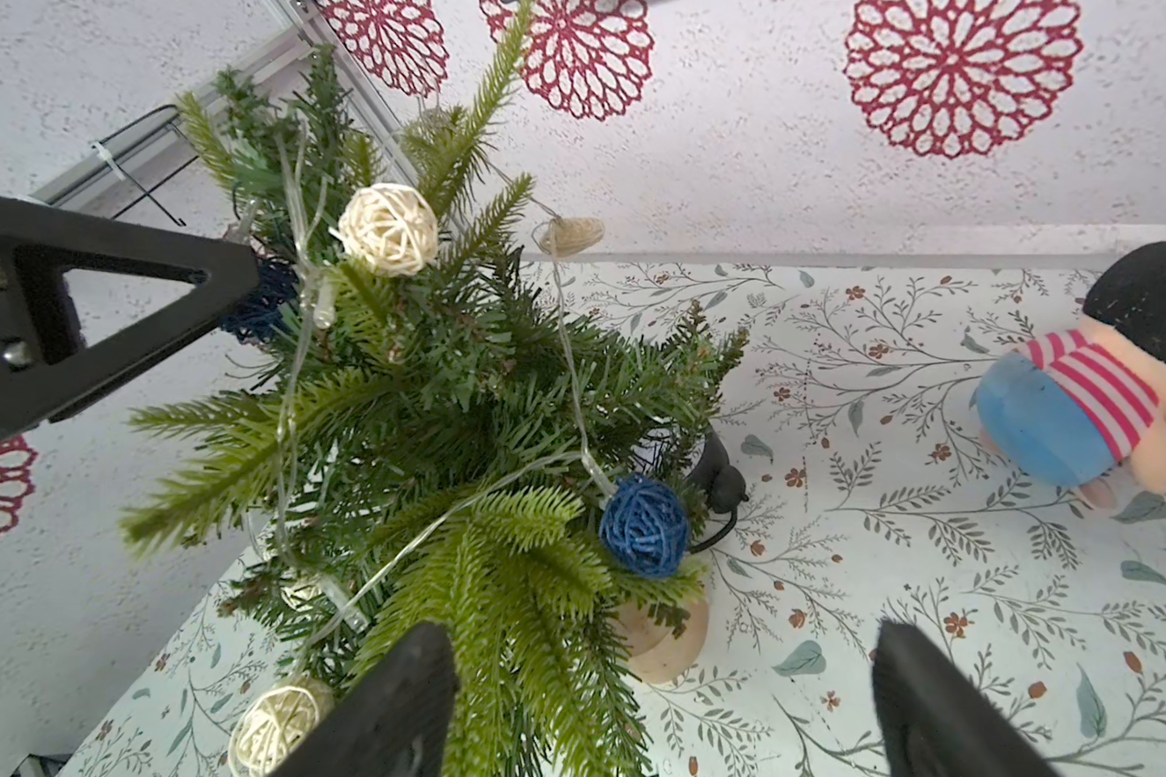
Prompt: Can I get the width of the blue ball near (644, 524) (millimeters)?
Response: 30 mm

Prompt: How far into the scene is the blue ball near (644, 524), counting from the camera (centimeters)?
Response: 19 cm

